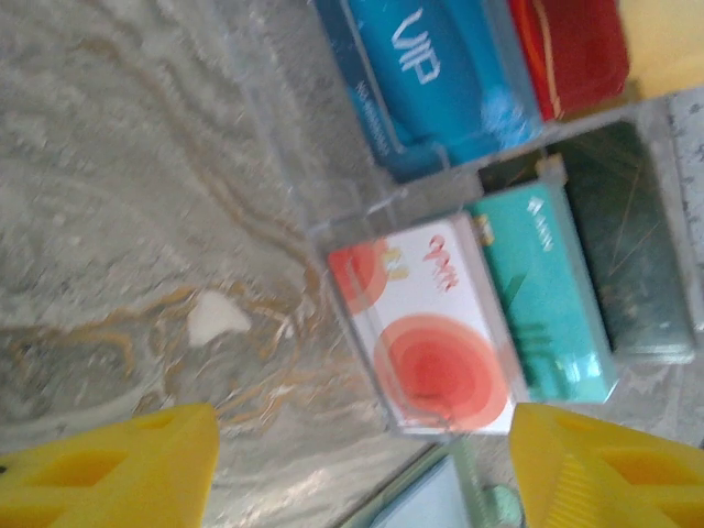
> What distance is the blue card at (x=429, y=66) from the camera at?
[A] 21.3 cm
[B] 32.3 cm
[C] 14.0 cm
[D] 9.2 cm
[C]
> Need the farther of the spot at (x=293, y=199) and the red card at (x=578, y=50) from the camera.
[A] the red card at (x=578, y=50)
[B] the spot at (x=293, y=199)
[B]
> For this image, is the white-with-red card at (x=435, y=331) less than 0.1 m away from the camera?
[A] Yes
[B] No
[B]
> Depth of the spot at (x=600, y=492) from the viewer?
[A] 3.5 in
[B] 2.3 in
[B]
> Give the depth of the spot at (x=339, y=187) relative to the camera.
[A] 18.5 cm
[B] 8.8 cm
[A]
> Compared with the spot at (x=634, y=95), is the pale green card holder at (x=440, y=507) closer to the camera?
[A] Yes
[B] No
[B]
